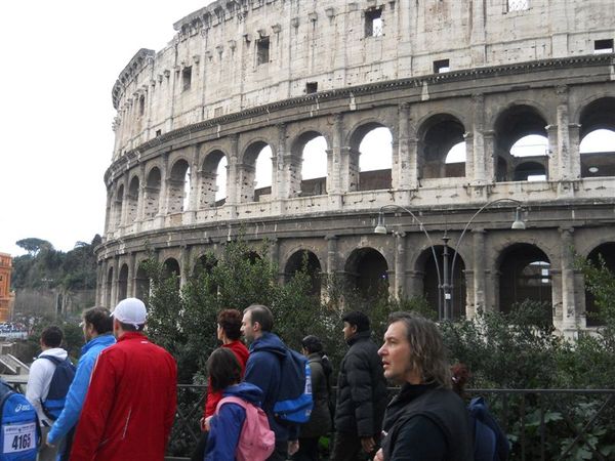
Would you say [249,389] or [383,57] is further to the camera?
[383,57]

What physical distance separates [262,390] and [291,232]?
1782 cm

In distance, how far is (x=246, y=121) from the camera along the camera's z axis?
24.6m

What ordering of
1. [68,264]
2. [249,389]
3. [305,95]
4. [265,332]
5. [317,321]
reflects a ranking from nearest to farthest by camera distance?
1. [249,389]
2. [265,332]
3. [317,321]
4. [305,95]
5. [68,264]

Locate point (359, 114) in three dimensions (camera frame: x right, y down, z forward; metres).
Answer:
(1.76, -3.97, 21.94)

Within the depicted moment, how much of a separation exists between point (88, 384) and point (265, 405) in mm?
1222

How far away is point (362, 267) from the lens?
22.3 meters

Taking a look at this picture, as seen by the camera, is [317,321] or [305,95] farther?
[305,95]

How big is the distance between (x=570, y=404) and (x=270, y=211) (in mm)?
17137

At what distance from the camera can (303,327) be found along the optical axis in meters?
10.3

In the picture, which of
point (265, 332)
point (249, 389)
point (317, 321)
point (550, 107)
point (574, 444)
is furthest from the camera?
point (550, 107)

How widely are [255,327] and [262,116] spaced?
20.0 m

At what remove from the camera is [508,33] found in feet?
66.1

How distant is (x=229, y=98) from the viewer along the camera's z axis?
25.8 metres

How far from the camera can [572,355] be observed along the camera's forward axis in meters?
9.88

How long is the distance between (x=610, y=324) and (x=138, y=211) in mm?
23763

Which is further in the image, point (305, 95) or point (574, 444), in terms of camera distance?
point (305, 95)

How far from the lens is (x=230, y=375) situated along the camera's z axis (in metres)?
3.80

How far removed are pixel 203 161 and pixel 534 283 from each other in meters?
13.6

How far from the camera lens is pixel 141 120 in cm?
3170

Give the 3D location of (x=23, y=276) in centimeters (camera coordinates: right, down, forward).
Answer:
(-3489, 560, 7894)

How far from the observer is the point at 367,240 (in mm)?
20875

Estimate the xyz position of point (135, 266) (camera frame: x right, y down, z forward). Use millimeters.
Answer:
(-7649, 1621, 28672)
